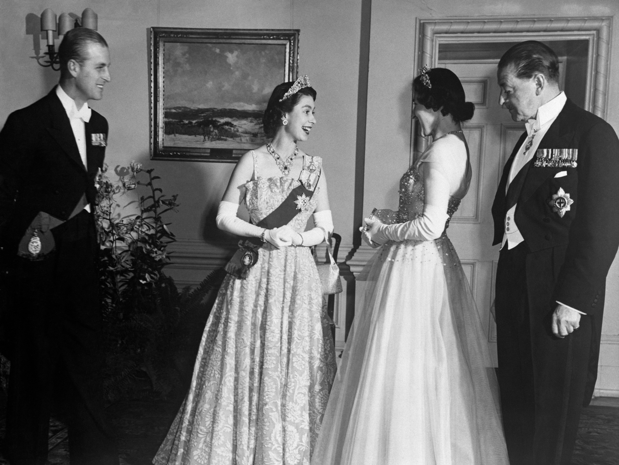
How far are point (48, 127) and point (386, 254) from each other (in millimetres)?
1389

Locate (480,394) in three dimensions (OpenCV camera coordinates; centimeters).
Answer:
(64, 60, 212)

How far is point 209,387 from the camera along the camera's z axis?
7.88 ft

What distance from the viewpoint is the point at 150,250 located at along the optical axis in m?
3.58

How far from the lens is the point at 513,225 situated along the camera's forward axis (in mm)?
1918

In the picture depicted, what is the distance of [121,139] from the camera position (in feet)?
12.4

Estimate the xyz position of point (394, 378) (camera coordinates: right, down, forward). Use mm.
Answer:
(313, 533, 2094)

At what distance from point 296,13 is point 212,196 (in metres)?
1.28

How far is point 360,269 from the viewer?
3627mm

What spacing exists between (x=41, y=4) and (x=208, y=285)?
2.12 m

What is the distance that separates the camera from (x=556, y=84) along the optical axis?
1.89 meters

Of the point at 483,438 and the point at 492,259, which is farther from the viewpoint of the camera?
the point at 492,259

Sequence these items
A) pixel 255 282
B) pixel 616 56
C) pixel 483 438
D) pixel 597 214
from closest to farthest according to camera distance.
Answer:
pixel 597 214 < pixel 483 438 < pixel 255 282 < pixel 616 56

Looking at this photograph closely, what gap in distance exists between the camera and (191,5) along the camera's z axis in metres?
3.69

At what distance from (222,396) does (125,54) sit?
2.44m

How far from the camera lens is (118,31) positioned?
3.72m

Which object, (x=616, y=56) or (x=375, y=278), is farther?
(x=616, y=56)

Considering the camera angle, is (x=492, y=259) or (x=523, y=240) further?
(x=492, y=259)

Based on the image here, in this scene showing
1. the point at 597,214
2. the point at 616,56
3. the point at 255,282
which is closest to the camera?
the point at 597,214

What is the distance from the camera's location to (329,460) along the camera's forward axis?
87.0 inches

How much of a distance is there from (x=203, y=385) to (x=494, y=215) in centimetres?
139

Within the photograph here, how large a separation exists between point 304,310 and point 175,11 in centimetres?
232

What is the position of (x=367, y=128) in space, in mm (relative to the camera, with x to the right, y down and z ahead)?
(363, -645, 3562)
